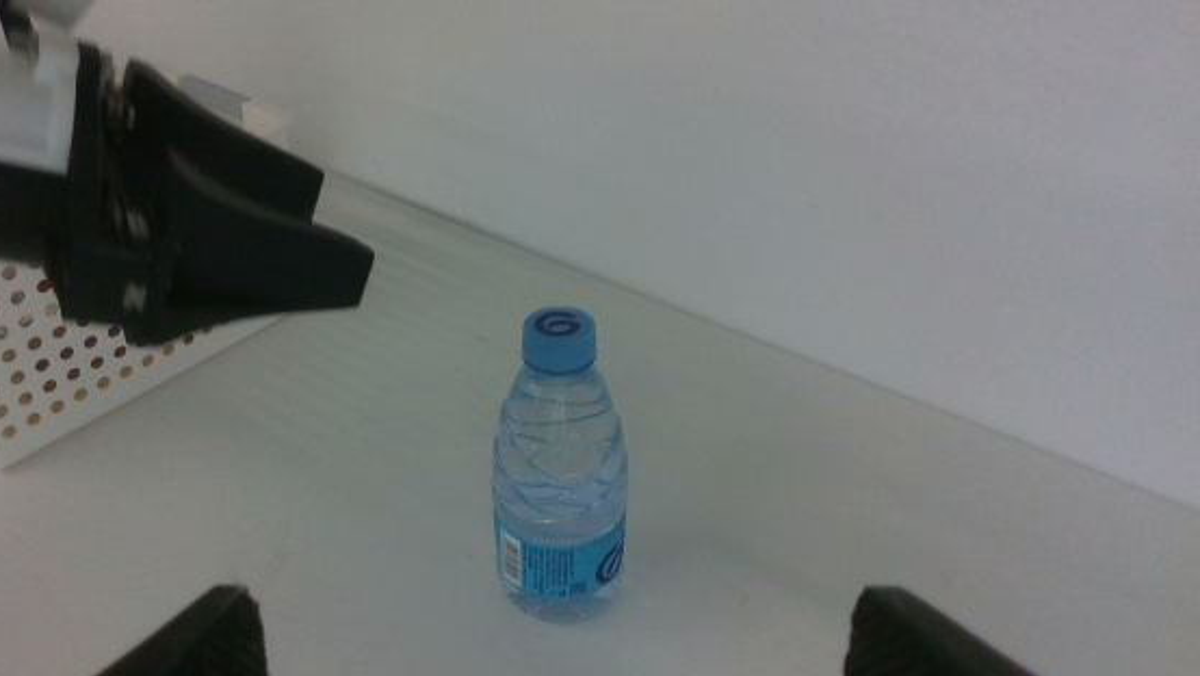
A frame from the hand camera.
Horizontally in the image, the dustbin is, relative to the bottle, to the left.
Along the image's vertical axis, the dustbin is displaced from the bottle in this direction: up.
